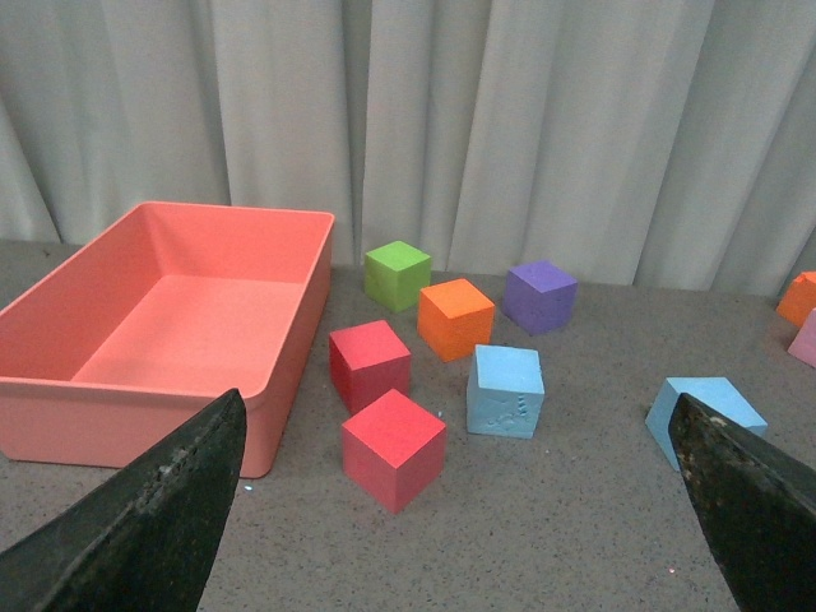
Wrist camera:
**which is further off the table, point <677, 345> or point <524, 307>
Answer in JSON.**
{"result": "point <524, 307>"}

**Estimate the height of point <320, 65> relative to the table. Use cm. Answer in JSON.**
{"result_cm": 26.2}

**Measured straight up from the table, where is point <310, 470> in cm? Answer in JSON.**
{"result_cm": 0.0}

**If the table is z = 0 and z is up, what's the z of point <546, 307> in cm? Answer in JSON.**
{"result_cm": 4.0}

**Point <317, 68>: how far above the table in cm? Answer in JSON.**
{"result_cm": 25.9}

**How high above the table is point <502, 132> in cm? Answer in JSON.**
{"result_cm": 20.4}

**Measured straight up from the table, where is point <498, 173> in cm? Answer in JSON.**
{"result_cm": 15.2}

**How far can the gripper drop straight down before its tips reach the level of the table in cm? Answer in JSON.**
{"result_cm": 27.7}

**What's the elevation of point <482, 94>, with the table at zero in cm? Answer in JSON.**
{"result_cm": 24.5}

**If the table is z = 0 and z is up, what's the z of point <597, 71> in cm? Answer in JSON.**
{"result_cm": 27.6}

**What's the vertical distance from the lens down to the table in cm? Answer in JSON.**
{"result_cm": 34.7}

